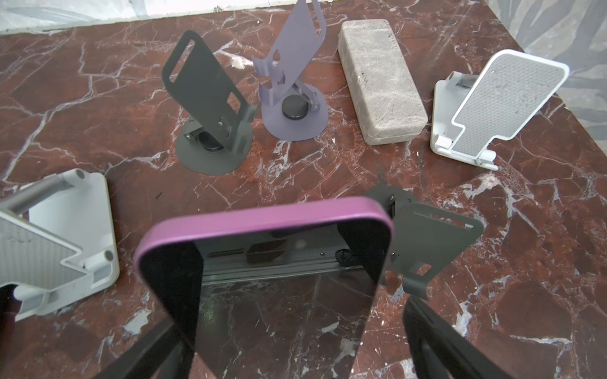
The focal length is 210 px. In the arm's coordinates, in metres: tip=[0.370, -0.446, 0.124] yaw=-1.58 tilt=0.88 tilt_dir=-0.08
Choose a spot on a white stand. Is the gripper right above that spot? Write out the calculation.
White stand: at (483, 108)
Going straight down, the gripper lands at: (291, 296)
Offset right in the image ≈ 0.188 m
Offset up in the image ≈ 0.161 m
Image right, in the arm's axes = (cos(yaw), sin(yaw)) = (cos(-1.58), sin(-1.58)) = (-0.009, -1.000)
Image up, in the arm's axes = (-sin(yaw), cos(yaw)) = (1.000, -0.009)
Move = offset right × image right + offset up × image up = 0.188 × (-0.009, -1.000) + 0.161 × (1.000, -0.009) = (0.159, -0.189) m
Goal = tip + move = (0.370, -0.446) + (0.159, -0.189) = (0.529, -0.635) m
Distance to move = √(0.159² + (-0.189)²) = 0.247 m
Lined up (within 0.02 m)? 0.247 ≥ 0.02, so no
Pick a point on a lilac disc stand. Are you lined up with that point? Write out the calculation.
Lilac disc stand: at (298, 42)
Going straight down, the gripper lands at: (291, 296)
Offset right in the image ≈ -0.002 m
Offset up in the image ≈ 0.189 m
Image right, in the arm's axes = (cos(yaw), sin(yaw)) = (cos(-1.58), sin(-1.58)) = (-0.009, -1.000)
Image up, in the arm's axes = (-sin(yaw), cos(yaw)) = (1.000, -0.009)
Move = offset right × image right + offset up × image up = -0.002 × (-0.009, -1.000) + 0.189 × (1.000, -0.009) = (0.189, 0.000) m
Goal = tip + move = (0.370, -0.446) + (0.189, 0.000) = (0.559, -0.446) m
Distance to move = √(0.189² + 0.000²) = 0.189 m
Lined up (within 0.02 m)? 0.189 ≥ 0.02, so no
